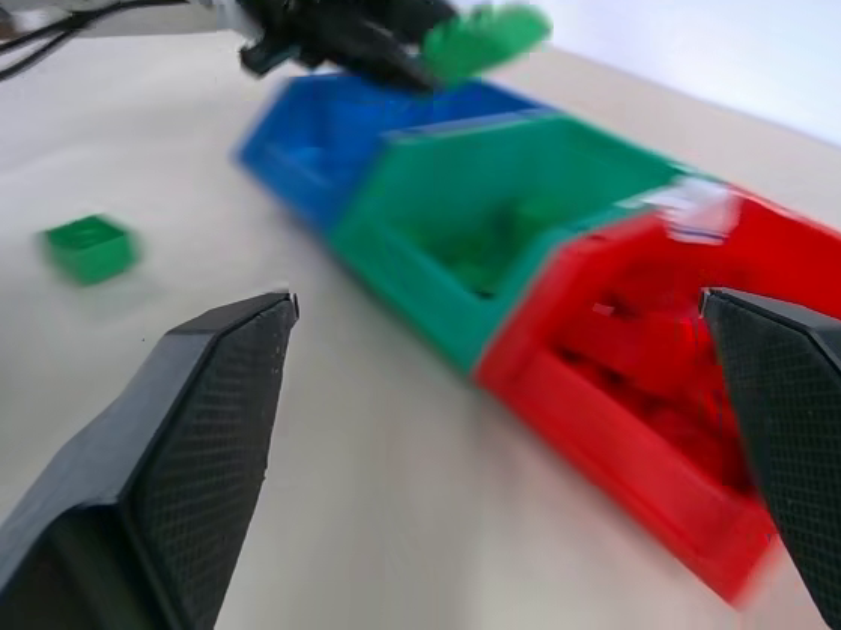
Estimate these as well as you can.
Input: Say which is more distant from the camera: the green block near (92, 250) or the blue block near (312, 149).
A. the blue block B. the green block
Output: A
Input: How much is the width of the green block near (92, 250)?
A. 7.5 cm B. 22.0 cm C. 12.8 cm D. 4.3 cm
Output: D
